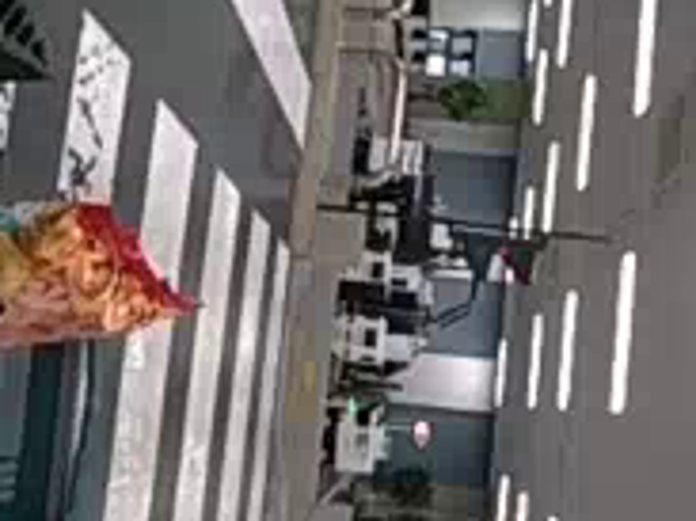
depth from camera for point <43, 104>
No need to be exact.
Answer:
237 centimetres
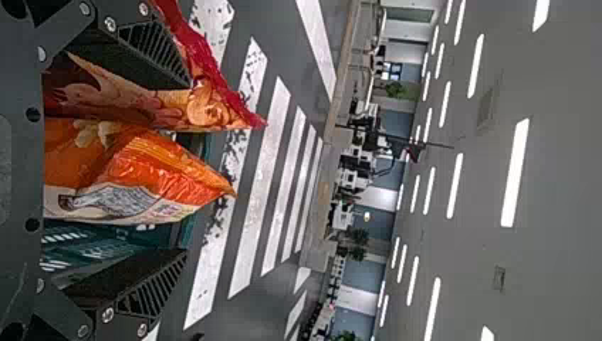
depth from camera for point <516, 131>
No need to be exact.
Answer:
370 centimetres
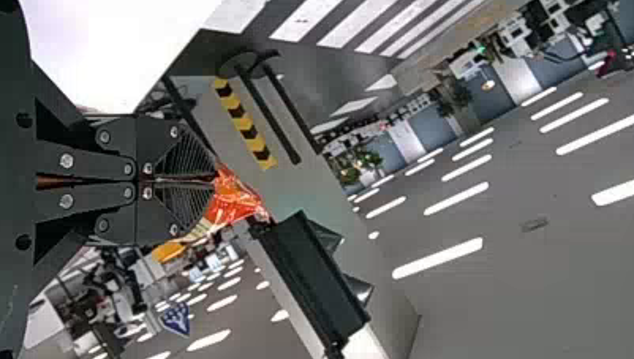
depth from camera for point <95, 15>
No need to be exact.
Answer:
47 centimetres
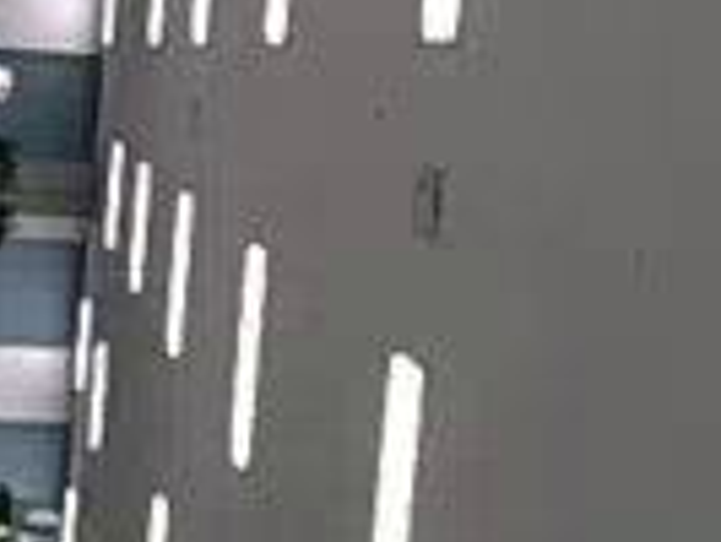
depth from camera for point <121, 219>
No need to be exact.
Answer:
1224 centimetres
